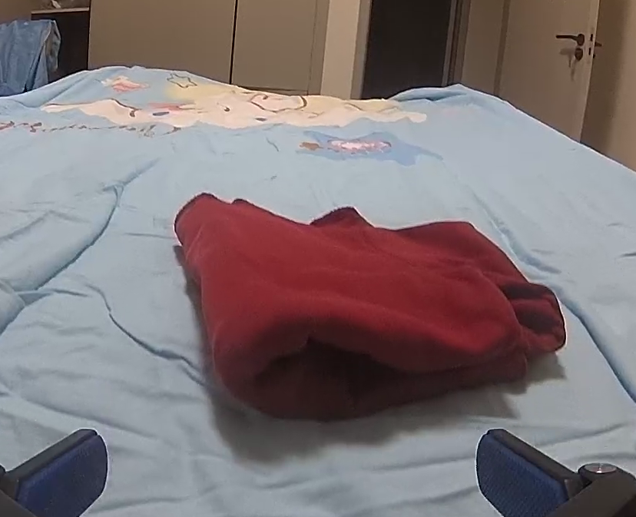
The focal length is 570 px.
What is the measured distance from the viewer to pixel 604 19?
2.48 m

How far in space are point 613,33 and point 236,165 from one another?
8.034 ft

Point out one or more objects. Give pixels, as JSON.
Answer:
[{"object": "folded red garment", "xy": [362, 303]}]

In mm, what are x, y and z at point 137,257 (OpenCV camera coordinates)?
(-152, -2, 470)

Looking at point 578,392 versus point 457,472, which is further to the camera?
point 578,392

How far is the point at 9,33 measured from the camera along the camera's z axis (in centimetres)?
236.0

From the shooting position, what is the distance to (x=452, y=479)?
0.872 feet

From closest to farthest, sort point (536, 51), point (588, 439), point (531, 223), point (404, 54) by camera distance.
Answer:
point (588, 439) → point (531, 223) → point (536, 51) → point (404, 54)

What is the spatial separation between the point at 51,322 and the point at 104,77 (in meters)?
1.47

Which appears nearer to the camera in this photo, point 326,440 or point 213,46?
point 326,440

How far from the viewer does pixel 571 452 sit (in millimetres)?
290

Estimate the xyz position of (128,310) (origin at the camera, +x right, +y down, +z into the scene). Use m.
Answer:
(-0.130, 0.035, 0.381)

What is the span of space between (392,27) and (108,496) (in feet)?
14.73

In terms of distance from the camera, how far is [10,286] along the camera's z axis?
0.35m

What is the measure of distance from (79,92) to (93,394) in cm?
135.8

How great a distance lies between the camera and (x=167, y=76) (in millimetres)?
1745

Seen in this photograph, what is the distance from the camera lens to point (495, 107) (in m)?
1.43

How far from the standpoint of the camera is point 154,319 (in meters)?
0.37
